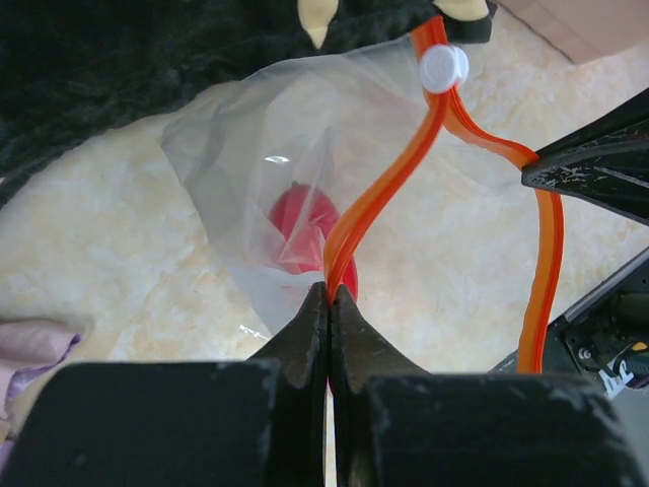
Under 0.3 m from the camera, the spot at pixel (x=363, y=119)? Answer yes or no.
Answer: no
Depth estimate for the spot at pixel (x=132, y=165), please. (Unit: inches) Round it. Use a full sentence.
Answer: In this image, the depth of the spot at pixel (x=132, y=165) is roughly 14 in.
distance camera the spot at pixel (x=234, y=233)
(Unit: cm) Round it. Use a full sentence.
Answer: From the lens, the spot at pixel (x=234, y=233) is about 36 cm away.
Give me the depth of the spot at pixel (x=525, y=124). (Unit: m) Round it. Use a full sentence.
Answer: Measured from the camera, the spot at pixel (x=525, y=124) is 0.48 m away.
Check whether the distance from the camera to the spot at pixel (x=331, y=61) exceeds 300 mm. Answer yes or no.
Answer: yes
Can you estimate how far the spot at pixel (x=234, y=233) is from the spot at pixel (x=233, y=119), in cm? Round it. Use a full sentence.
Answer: The segment joining the spot at pixel (x=233, y=119) and the spot at pixel (x=234, y=233) has a length of 11 cm.
